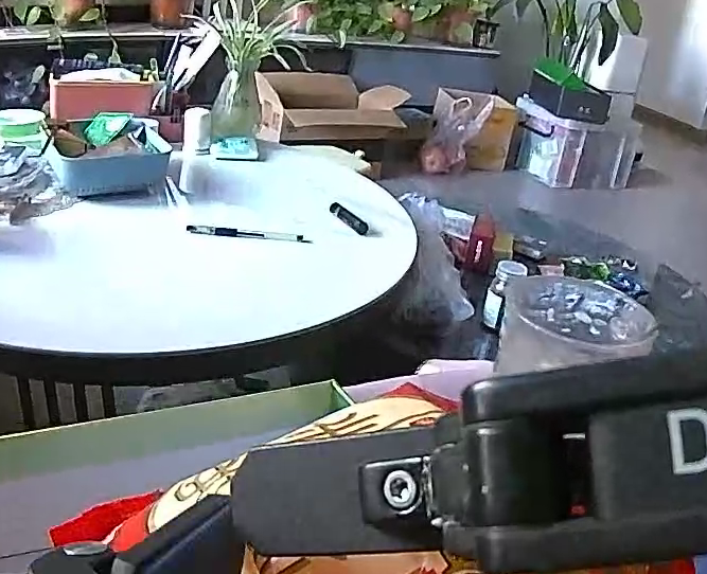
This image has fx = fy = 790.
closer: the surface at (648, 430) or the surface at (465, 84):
The surface at (648, 430).
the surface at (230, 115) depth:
4.0 feet.
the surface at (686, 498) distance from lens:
0.2 feet.
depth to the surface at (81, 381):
2.2 feet.
